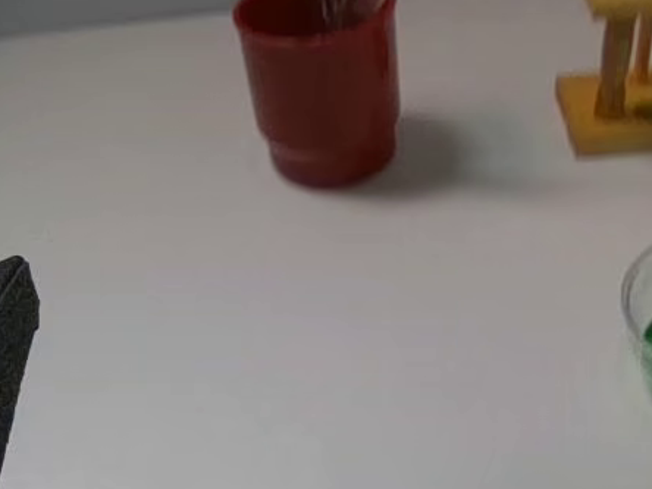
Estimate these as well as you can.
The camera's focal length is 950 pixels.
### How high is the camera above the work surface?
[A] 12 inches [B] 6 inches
[A] 12 inches

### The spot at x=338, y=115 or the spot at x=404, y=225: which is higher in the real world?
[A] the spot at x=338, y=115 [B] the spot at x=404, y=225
[A] the spot at x=338, y=115

